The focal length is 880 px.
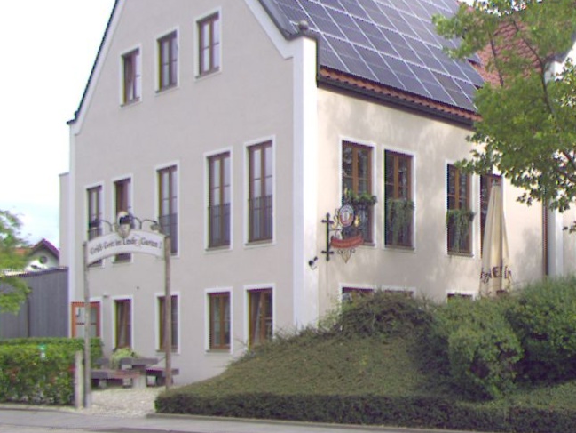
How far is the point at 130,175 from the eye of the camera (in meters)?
27.1

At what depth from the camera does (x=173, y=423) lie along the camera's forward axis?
14.3 meters

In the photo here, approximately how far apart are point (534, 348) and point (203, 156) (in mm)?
13836

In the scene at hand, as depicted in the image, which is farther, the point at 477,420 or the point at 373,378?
the point at 373,378

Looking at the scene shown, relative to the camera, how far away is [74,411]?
54.9 ft

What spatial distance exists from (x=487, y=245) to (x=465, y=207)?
6.89 meters

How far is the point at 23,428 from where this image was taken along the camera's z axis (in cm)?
1508

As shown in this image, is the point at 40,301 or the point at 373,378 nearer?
the point at 373,378

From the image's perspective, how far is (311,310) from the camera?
20462 millimetres

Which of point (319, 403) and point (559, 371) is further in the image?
point (319, 403)

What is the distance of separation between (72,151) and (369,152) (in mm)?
11778

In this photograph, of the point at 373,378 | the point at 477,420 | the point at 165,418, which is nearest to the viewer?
the point at 477,420

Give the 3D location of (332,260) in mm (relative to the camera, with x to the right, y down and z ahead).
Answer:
(1090, 1022, 21092)

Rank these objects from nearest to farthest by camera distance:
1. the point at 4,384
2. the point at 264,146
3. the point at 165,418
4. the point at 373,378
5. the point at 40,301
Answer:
the point at 373,378, the point at 165,418, the point at 4,384, the point at 264,146, the point at 40,301

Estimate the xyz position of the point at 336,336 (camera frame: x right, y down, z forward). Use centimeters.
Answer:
(83, 195, 1486)

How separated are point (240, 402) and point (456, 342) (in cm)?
415

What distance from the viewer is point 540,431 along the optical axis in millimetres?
11231

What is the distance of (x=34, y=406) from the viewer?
1747 cm

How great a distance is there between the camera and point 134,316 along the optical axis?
86.6 feet

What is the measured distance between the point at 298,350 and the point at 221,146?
9.40 meters

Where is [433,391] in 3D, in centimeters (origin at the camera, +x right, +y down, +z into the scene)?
(210, 241, 1242)

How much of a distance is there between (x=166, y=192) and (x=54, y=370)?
30.7ft

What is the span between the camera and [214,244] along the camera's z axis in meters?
23.5
